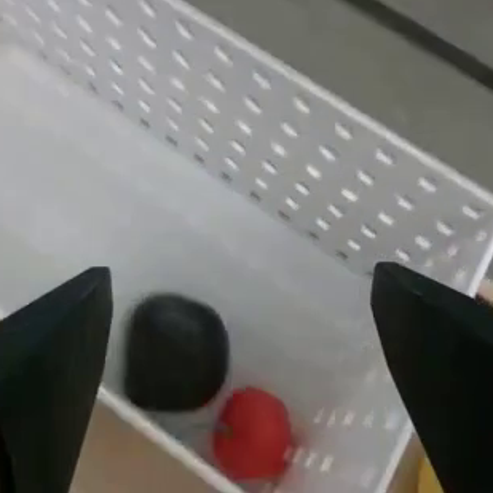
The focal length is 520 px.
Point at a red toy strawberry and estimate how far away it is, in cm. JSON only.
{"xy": [256, 429], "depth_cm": 24.0}
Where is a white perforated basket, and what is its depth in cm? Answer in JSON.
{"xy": [27, 112], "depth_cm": 31.9}
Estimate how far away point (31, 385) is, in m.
0.07
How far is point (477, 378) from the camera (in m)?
0.07
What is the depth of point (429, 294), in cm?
8.9
